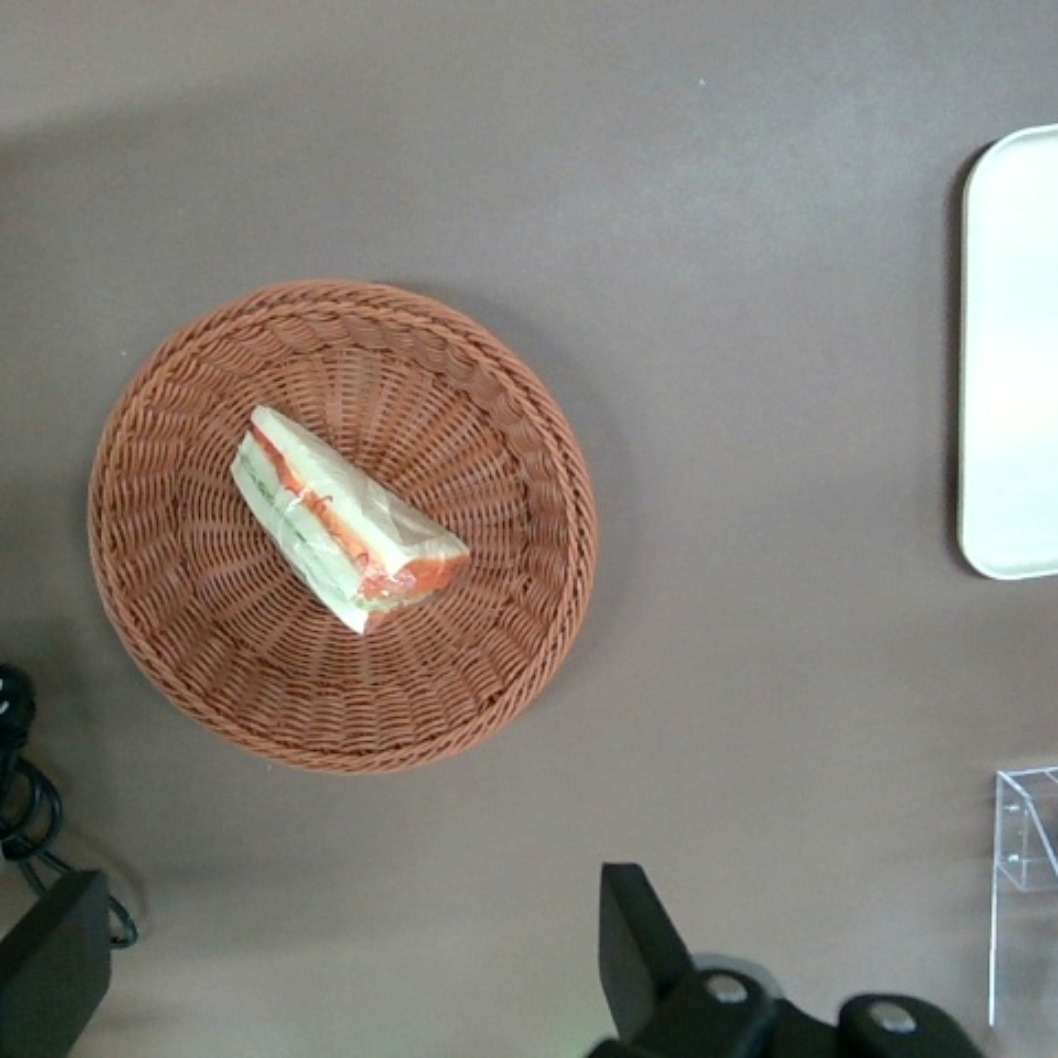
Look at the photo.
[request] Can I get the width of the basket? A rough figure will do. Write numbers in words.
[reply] Twenty-nine centimetres.
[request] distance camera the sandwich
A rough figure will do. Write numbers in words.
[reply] Forty-four centimetres.
